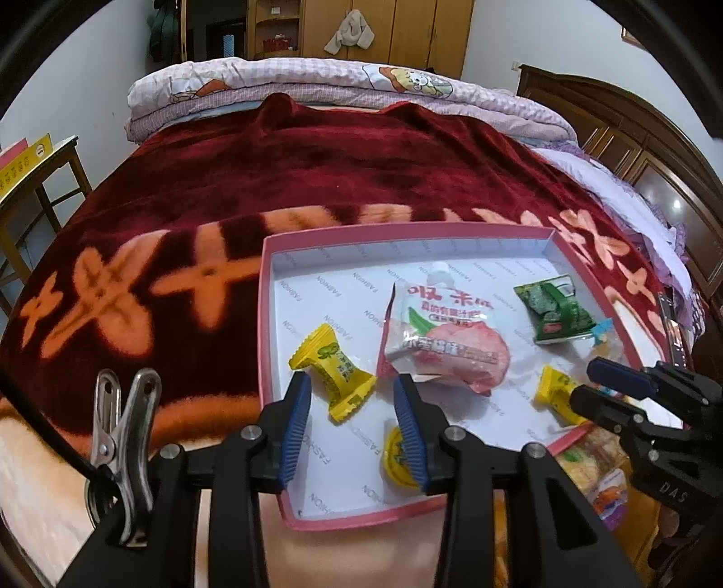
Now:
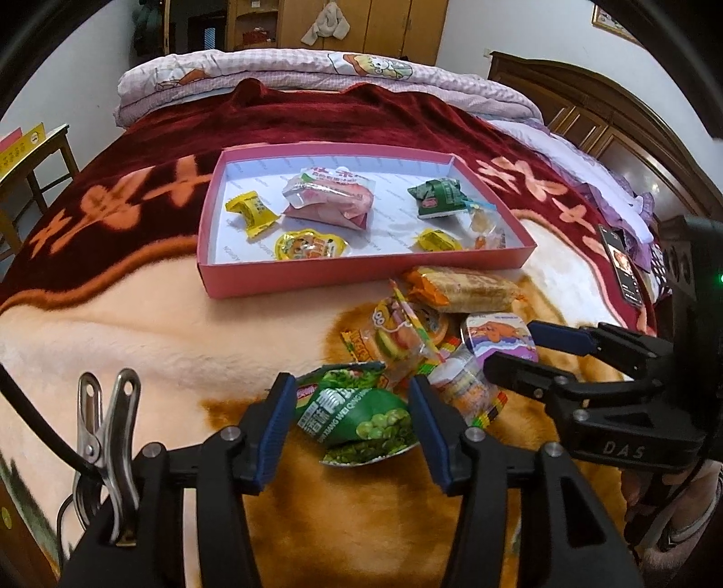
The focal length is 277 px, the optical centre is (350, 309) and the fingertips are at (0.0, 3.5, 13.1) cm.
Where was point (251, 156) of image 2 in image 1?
[308, 243]
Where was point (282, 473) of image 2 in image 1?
out of view
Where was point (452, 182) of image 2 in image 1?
[568, 286]
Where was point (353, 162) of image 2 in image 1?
[448, 247]
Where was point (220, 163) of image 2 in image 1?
[269, 261]
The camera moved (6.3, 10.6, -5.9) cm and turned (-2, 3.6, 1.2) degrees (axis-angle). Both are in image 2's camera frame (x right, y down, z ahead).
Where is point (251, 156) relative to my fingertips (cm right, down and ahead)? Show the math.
Same point in image 1: (308, 243)
Lens distortion: too large to triangulate
Depth by eye ≈ 24.3 cm
Right of the camera ≈ -10.2 cm
Down from the camera ≈ -15.9 cm
From the fingertips = (right, down, depth) - fingertips = (-10.2, -15.9, 24.3) - (0.0, 3.5, 13.1) = (-10.2, -19.4, 11.2) cm
If I closed now, would that point be between the fingertips? no
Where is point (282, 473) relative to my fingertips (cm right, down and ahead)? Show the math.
Same point in image 1: out of view, so can't triangulate
Depth by eye ≈ 11.5 cm
Right of the camera ≈ -3.3 cm
Down from the camera ≈ 8.0 cm
From the fingertips = (right, down, depth) - fingertips = (-3.3, 8.0, 11.5) - (0.0, 3.5, 13.1) = (-3.3, 4.5, -1.6) cm
If I closed now, would that point be between the fingertips? no
